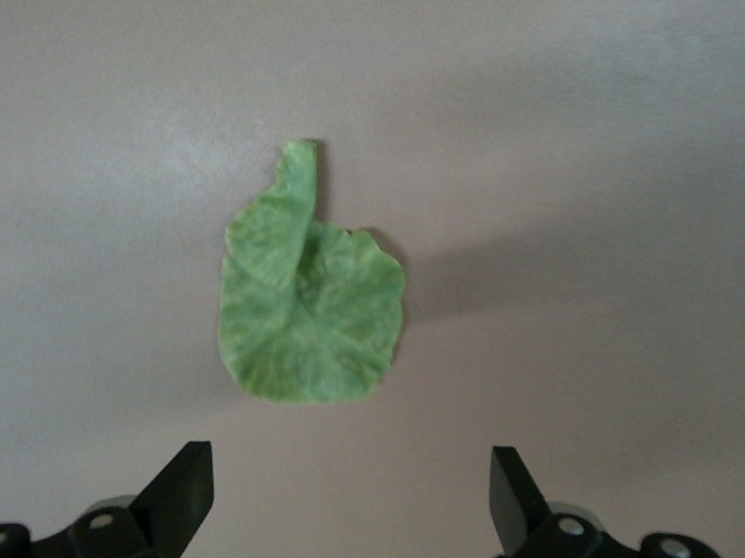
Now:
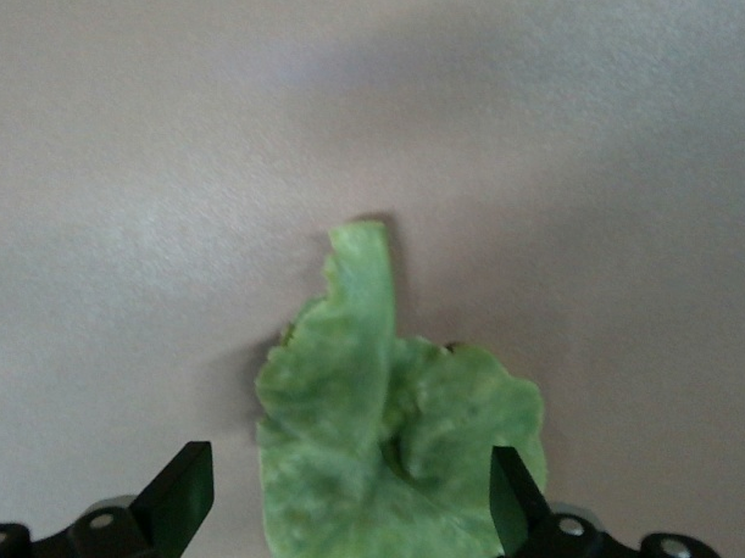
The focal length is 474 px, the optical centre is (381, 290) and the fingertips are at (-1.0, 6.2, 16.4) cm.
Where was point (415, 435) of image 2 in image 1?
[322, 288]
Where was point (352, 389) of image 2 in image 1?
[283, 245]
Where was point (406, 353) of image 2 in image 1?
[322, 232]
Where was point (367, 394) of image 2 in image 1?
[292, 249]
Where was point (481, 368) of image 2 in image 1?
[364, 245]
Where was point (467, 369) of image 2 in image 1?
[357, 245]
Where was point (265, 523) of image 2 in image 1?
[219, 330]
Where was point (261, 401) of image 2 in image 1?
[228, 247]
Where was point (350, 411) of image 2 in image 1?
[280, 259]
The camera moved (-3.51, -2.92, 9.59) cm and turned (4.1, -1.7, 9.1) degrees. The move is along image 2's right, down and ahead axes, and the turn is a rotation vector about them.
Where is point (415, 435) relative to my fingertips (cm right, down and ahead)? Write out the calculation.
Same point in image 1: (322, 288)
Lens distortion: small
Corrected for the turn = (322, 288) rotated by (-4.1, 1.7, -9.1) degrees = (339, 330)
Shift in y = 330 - 435 = -105 px
Pixels from centre = 330 - 290 = 40 px
Depth = (focal length * move down - pixels from centre * move ahead) / shift = (474 * (-2.92) - 40 * 9.59) / (-105) = (-1384.08 - 383.6) / (-105) = -1767.68 / (-105) = 16.8 cm
Right of the camera = (x - centre x) * depth / focal length = (415 - 381) * 16.8 / 474 = 1.2 cm
Down from the camera = (y - centre y) * depth / focal length = (435 - 290) * 16.8 / 474 = 5.1 cm
From the fingertips = (right, down, depth) - fingertips = (1.2, 5.1, 16.8) - (-1.0, 6.2, 16.4) = (2.2, -1.1, 0.4) cm
Between the fingers? maybe
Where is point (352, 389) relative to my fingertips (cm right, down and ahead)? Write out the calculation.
Same point in image 1: (283, 245)
Lens distortion: small
Corrected for the turn = (283, 245) rotated by (-4.1, 1.7, -9.1) degrees = (295, 294)
Shift in y = 294 - 389 = -95 px
Pixels from centre = 294 - 290 = 4 px
Depth = (focal length * move down - pixels from centre * move ahead) / shift = (474 * (-2.92) - 4 * 9.59) / (-95) = (-1384.08 - 38.36) / (-95) = -1422.44 / (-95) = 15.0 cm
Right of the camera = (x - centre x) * depth / focal length = (352 - 381) * 15.0 / 474 = -0.9 cm
Down from the camera = (y - centre y) * depth / focal length = (389 - 290) * 15.0 / 474 = 3.1 cm
From the fingertips = (right, down, depth) - fingertips = (-0.9, 3.1, 15.0) - (-1.0, 6.2, 16.4) = (0.1, -3.1, -1.4) cm
Between the fingers? no
